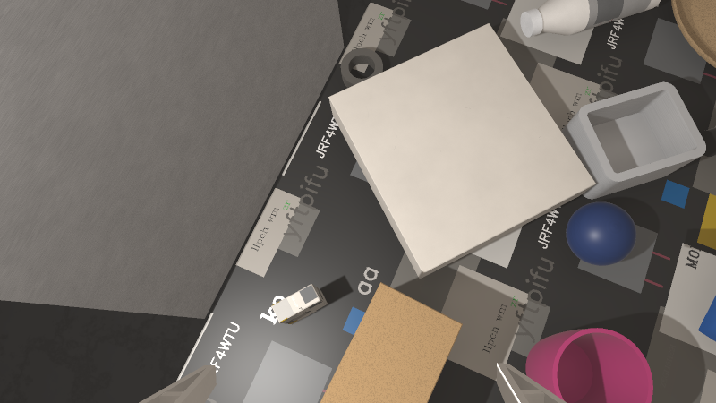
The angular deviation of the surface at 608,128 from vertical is 90 deg.
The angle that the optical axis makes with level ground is 74 deg.
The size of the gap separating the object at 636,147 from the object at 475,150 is 5 millimeters.
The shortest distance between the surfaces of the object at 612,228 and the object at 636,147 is 15 millimeters.
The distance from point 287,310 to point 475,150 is 253 millimeters.
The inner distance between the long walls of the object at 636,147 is 71 millimeters.
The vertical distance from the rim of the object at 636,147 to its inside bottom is 54 millimeters.
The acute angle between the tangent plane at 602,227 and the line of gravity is 70 deg.
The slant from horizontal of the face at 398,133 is 0 deg.
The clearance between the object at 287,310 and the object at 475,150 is 101 millimeters.
